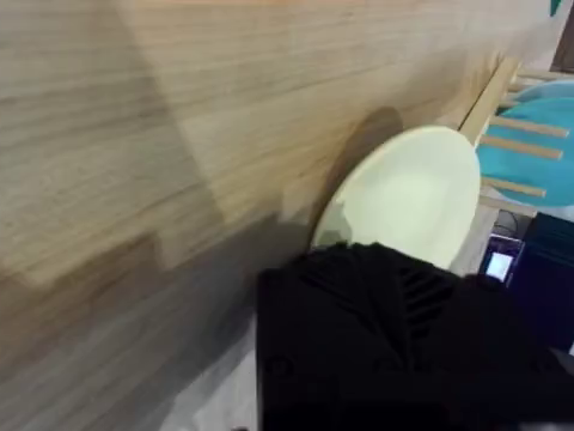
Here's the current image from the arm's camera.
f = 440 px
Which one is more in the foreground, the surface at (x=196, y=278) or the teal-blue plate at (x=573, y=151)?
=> surface at (x=196, y=278)
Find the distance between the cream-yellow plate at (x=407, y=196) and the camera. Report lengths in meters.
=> 0.218
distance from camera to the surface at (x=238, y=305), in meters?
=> 0.162
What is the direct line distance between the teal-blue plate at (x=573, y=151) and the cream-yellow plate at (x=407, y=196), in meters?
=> 0.243
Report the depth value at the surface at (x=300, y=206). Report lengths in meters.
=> 0.180
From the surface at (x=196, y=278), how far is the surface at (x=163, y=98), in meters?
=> 0.058
